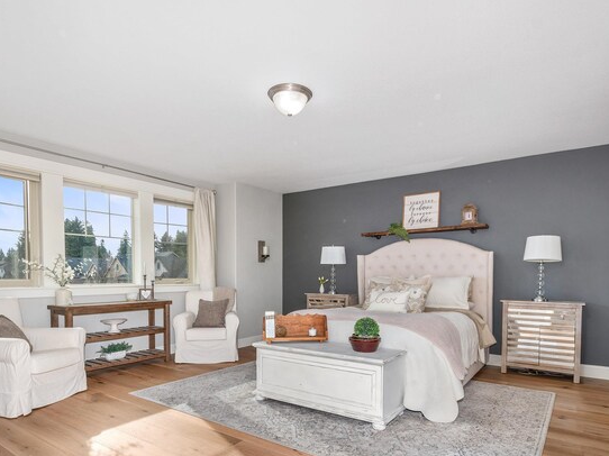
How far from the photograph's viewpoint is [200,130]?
12.7ft

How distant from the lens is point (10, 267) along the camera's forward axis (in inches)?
164

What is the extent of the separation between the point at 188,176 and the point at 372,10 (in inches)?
167

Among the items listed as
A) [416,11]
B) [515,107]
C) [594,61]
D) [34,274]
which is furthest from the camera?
[34,274]

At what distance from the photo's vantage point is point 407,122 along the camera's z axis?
142 inches

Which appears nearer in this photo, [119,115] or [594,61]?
[594,61]

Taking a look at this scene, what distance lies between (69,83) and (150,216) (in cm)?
262

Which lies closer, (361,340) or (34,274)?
(361,340)

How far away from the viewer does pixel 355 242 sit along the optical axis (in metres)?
6.06

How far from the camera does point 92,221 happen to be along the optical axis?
193 inches

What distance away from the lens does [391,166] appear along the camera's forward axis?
16.9ft

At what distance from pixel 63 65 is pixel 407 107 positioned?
96.9 inches

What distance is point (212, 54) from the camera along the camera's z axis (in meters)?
2.50

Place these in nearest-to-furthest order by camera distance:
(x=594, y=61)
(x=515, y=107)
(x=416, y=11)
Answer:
1. (x=416, y=11)
2. (x=594, y=61)
3. (x=515, y=107)

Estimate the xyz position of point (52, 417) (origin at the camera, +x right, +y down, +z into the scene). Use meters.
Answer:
(-1.95, 1.47, 3.10)

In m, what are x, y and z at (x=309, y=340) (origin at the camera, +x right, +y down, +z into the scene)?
(0.05, 0.99, 3.45)

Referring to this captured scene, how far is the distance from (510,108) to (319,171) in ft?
8.64

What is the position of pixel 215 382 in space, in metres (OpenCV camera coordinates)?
(-0.90, 1.56, 4.01)

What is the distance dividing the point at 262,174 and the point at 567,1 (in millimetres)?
4103

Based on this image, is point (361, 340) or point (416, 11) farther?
point (361, 340)

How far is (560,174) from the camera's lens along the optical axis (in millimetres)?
4446

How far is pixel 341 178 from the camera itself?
19.1 ft

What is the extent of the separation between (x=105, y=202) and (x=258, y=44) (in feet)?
11.6
